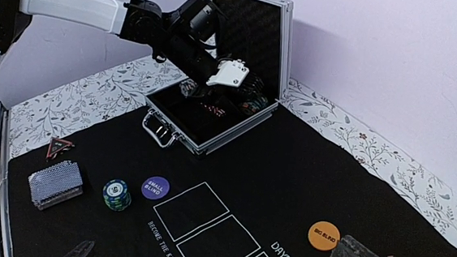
Input: open gripper how much for the purple small blind disc at (157, 186)?
Output: approx. 0.046 metres
Input: How far apart are the orange big blind disc at (324, 235) and the purple small blind disc at (157, 186) in real space, point to point?
Output: approx. 0.272 metres
Input: In this picture, how far from the camera is the orange big blind disc at (324, 235)?
Output: approx. 0.352 metres
